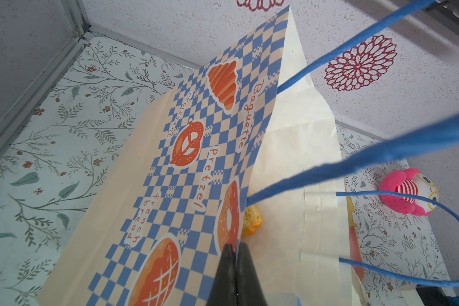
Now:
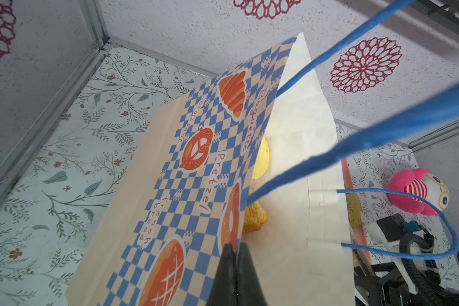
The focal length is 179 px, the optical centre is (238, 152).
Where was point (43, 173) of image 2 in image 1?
[10, 174]
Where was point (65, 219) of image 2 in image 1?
[35, 225]
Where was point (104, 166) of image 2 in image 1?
[82, 166]
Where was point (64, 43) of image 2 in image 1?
[37, 30]
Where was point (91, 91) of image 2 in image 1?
[68, 84]
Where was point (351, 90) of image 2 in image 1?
[345, 88]
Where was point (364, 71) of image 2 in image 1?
[359, 70]
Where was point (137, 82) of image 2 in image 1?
[120, 75]
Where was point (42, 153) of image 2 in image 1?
[10, 152]
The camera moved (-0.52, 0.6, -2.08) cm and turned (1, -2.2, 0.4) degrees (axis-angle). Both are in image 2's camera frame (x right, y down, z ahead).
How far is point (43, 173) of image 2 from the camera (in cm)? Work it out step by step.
Match in image 1: (10, 174)
Lens distortion: small
Corrected for the turn = (10, 174) rotated by (-1, 2.2, -0.4) degrees = (27, 178)
Shift in x = 27 - 43 = -16 px
Pixels from centre = 27 - 238 = -211 px
Depth = (focal length × move right - pixels from centre × move ahead) / shift = (179 × (-0.52) - (-211) × (-2.08)) / (-16) = (-93.08 - 438.88) / (-16) = -531.96 / (-16) = 33.2 cm
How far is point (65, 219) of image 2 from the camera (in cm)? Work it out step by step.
Match in image 1: (35, 225)
Lens distortion: small
Corrected for the turn = (35, 225) rotated by (-1, 2.2, -0.4) degrees = (49, 227)
Shift in x = 49 - 65 = -16 px
Pixels from centre = 49 - 238 = -189 px
Depth = (focal length × move right - pixels from centre × move ahead) / shift = (179 × (-0.52) - (-189) × (-2.08)) / (-16) = (-93.08 - 393.12) / (-16) = -486.2 / (-16) = 30.4 cm
